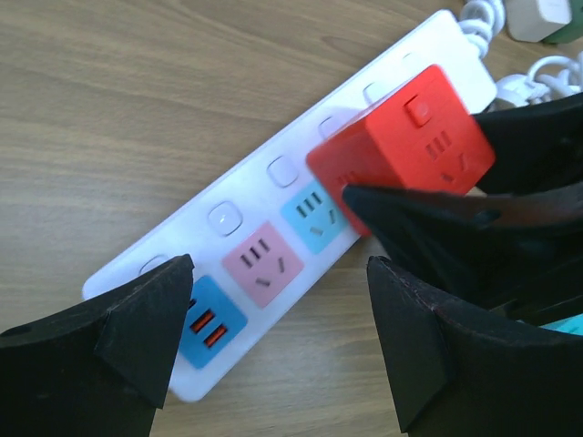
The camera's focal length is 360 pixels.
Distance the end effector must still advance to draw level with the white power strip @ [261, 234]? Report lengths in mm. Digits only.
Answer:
31
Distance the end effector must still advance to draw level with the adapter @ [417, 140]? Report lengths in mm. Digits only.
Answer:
45
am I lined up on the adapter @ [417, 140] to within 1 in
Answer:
no
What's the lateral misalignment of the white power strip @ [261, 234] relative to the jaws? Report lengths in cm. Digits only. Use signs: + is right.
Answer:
-1.1
